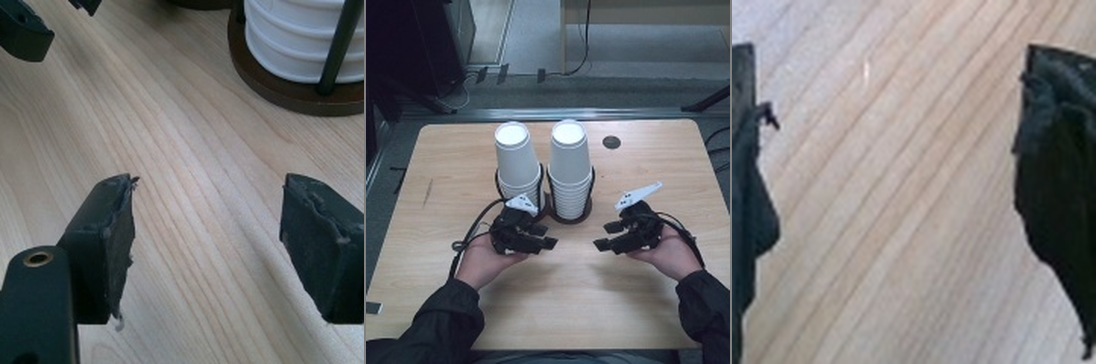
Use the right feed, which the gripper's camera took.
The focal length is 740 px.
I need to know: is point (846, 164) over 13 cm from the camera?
yes
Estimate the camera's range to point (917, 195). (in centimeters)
Somewhere near 16.7 cm.
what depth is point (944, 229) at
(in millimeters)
Somewhere near 168 mm.
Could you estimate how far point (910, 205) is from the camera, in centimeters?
The camera is 16.6 cm from point (910, 205).
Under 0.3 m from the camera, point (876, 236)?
yes
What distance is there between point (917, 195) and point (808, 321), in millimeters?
About 37 mm, straight-line.
